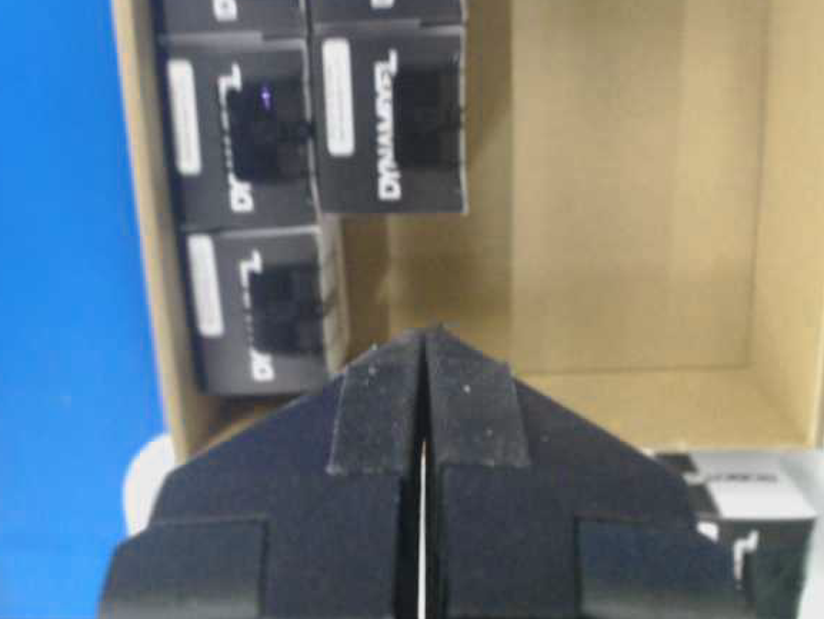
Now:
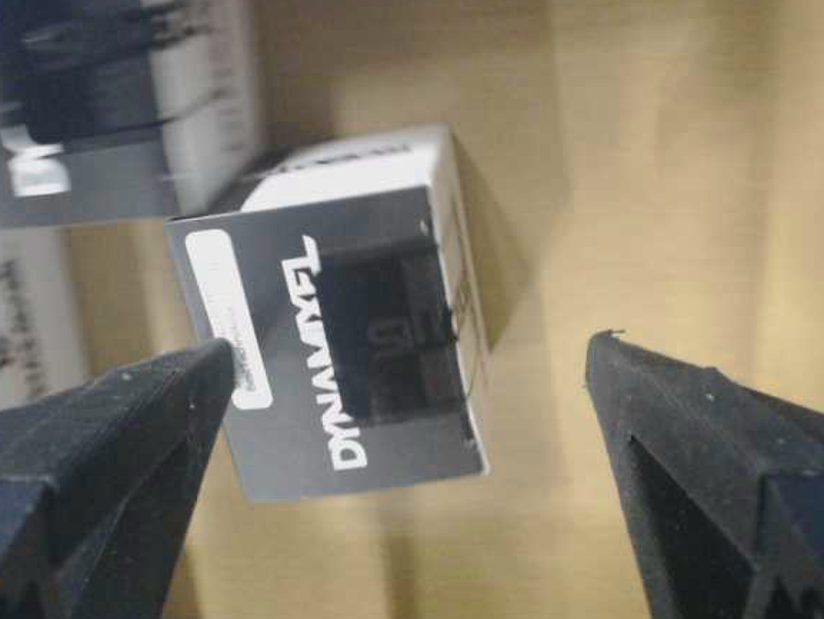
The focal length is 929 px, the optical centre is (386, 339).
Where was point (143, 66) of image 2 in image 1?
out of view
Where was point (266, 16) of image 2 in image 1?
out of view
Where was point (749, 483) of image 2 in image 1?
on the gripper
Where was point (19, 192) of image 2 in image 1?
[372, 1]
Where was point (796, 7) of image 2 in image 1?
out of view
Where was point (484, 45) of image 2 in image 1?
out of view
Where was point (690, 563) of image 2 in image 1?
on the gripper
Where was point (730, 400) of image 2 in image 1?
on the gripper
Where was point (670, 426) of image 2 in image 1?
on the gripper
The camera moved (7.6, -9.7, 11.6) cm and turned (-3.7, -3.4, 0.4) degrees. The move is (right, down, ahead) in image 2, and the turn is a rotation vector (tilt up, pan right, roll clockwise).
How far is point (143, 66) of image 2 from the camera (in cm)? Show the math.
Match in image 1: out of view, so can't triangulate
Estimated depth ≈ 15.2 cm
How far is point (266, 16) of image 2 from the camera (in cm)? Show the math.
Match in image 1: out of view, so can't triangulate
Estimated depth ≈ 19.9 cm
